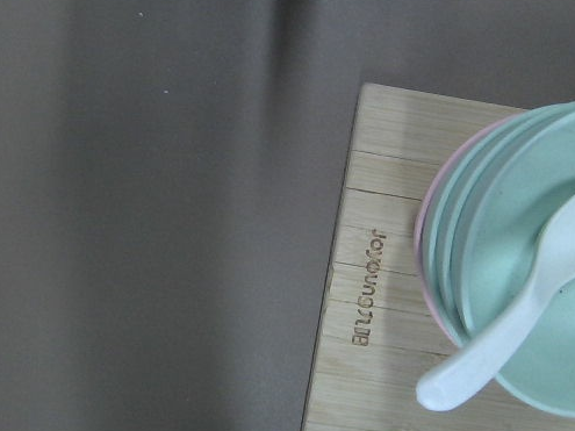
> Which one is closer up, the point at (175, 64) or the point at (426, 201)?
The point at (426, 201).
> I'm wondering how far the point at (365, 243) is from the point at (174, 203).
120 millimetres.
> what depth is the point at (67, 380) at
340 millimetres.
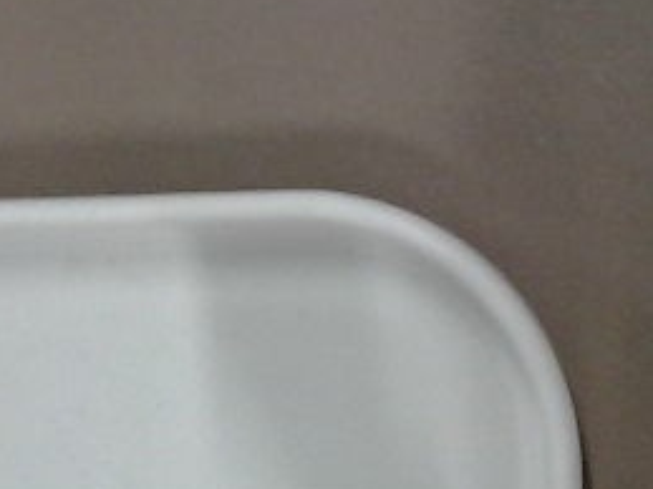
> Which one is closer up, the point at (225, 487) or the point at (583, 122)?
The point at (583, 122).
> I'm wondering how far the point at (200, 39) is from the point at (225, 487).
65 millimetres.
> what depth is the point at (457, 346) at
161 millimetres.
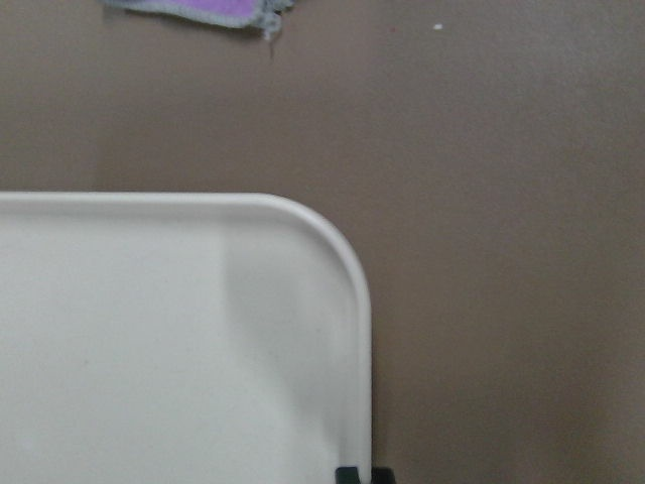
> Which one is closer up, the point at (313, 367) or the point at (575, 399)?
The point at (313, 367).
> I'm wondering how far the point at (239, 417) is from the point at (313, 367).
38 millimetres.
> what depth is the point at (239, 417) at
187 millimetres.
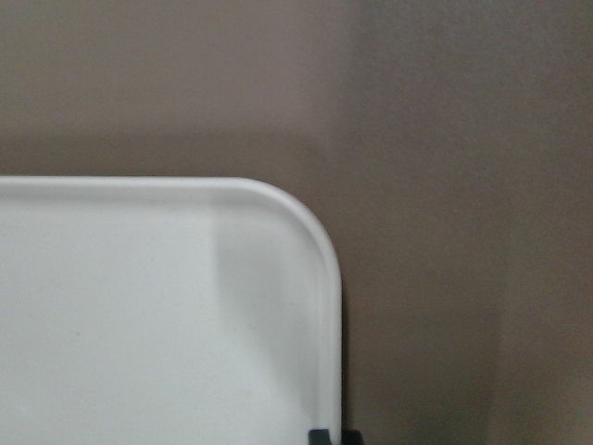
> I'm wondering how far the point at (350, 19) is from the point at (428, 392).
157 millimetres.
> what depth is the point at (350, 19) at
174 millimetres.
